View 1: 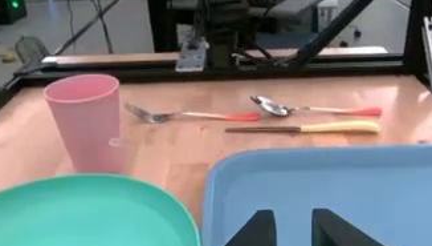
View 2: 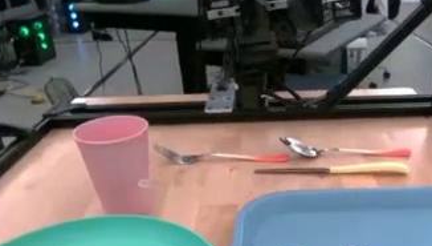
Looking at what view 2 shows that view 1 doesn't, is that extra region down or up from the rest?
up

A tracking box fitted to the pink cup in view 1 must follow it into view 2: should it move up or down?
down

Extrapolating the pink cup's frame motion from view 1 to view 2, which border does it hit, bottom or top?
bottom

